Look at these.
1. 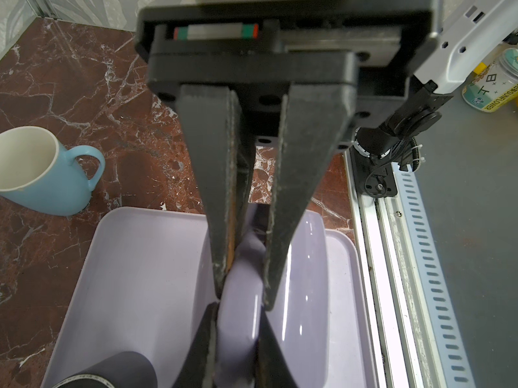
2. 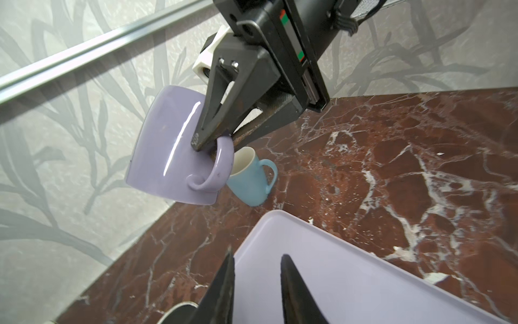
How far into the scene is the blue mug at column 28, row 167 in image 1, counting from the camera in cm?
25.7 cm
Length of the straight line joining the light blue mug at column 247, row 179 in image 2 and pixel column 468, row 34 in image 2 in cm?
55.3 cm
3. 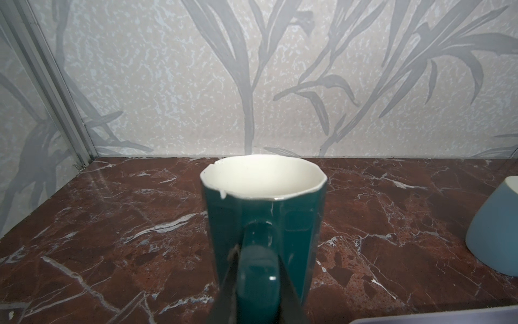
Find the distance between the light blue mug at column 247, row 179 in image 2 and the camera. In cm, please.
34.6 cm
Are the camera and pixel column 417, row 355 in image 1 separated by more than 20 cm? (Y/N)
Y
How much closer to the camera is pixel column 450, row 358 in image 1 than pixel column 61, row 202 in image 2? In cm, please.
10.8 cm
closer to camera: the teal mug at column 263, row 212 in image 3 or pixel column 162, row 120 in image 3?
The teal mug at column 263, row 212 in image 3
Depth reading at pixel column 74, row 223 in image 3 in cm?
27.6 cm
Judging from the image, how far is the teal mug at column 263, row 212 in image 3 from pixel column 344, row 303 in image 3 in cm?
20.0 cm
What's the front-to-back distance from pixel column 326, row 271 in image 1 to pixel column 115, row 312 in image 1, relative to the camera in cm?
14.2 cm
